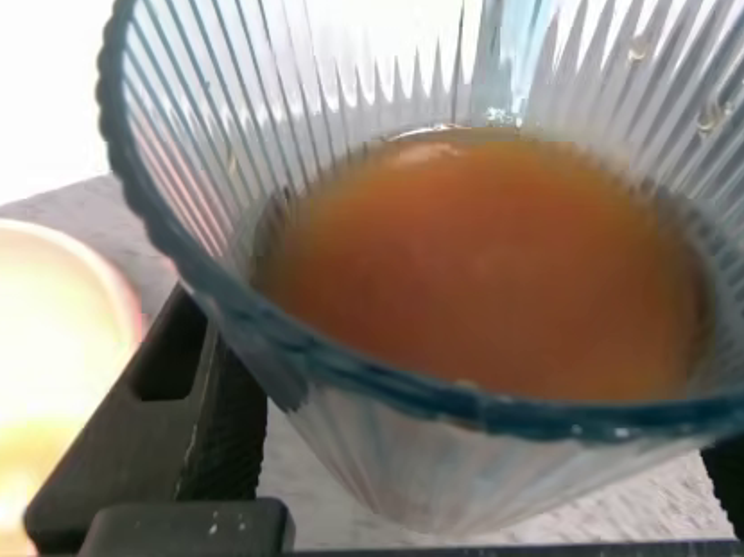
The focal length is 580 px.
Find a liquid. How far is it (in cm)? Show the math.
Position in the image: (477, 260)
Edge pixels: (296, 210), (701, 311)
Size in pixels = sqrt((701 - 296)^2 + (311 - 210)^2) = 417 px
True size: about 8.3 cm
Depth = focal length * true size / size in pixels = 580 * 8.3 / 417 = 11.5 cm
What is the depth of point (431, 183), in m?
0.13
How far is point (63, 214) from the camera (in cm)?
28.8
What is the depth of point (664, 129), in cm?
11.8
